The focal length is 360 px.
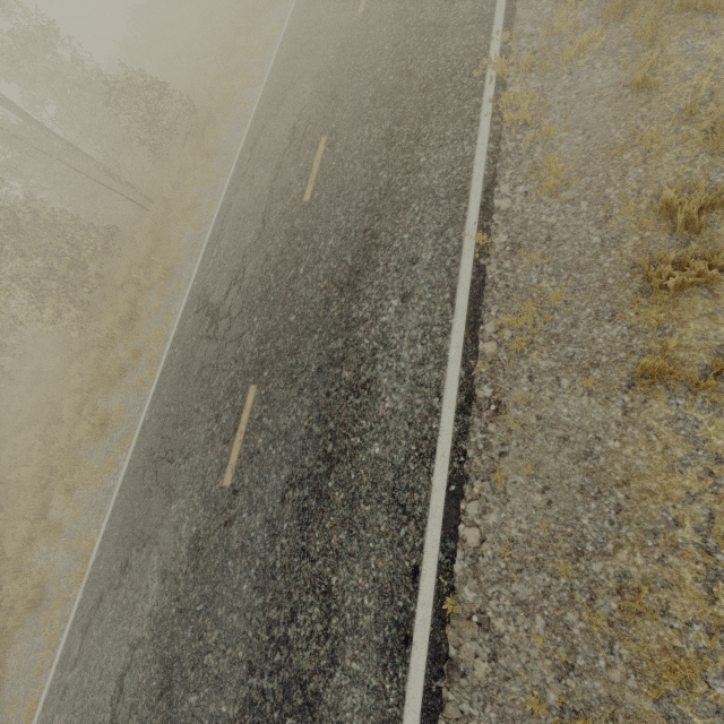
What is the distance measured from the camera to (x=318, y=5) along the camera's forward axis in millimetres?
10945

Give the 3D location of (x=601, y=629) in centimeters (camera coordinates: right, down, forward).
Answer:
(223, 250, 338)

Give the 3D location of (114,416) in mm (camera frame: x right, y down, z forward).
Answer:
(-6279, 1394, 9195)

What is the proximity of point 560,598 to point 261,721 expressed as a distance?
3932mm

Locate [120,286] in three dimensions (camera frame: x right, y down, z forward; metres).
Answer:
(-7.91, -2.46, 11.85)

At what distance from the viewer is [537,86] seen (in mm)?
5898

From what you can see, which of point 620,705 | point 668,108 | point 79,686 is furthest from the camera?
point 79,686

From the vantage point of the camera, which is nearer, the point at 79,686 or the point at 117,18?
the point at 79,686

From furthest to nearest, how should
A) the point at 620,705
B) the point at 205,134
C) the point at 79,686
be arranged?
the point at 205,134 > the point at 79,686 > the point at 620,705

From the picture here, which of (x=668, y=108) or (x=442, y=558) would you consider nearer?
(x=442, y=558)

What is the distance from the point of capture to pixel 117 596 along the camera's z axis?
6672mm

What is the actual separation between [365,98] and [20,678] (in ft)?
47.6

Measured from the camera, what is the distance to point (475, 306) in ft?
16.6

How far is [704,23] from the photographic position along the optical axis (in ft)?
15.8

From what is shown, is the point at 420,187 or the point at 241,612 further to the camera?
the point at 420,187

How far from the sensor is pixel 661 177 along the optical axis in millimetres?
4449

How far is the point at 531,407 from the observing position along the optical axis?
171 inches

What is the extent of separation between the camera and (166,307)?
32.8ft

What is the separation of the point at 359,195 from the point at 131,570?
8.19m

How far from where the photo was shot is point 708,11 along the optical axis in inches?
191

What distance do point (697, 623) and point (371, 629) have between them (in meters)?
3.11

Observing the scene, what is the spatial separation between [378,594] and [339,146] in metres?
8.18

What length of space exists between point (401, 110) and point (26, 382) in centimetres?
1579
